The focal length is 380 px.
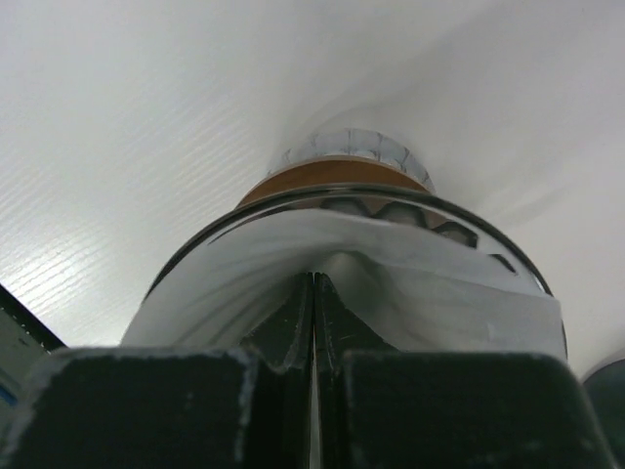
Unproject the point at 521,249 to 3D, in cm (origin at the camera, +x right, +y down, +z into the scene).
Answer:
(13.8, 0.8, 25.6)

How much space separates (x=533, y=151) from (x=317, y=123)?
0.439 ft

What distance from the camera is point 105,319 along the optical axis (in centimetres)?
27.6

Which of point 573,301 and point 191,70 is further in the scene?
point 573,301

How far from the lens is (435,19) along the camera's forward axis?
20.6 cm

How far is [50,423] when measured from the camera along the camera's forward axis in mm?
31

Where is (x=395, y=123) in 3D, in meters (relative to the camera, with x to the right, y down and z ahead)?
(0.046, -0.068, 0.227)

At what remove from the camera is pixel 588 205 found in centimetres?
24.6

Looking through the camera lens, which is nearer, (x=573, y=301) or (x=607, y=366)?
(x=573, y=301)

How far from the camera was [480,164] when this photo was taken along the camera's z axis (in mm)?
236

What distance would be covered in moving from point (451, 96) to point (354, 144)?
0.063 m

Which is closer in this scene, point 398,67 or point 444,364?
point 444,364

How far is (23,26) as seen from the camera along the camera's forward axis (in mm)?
207

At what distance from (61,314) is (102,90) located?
0.163 m

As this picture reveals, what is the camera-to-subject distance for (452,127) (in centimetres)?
22.8

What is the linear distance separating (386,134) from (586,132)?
0.122 meters

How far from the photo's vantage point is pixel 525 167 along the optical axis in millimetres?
237

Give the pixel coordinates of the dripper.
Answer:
(332, 178)

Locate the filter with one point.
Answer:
(342, 283)
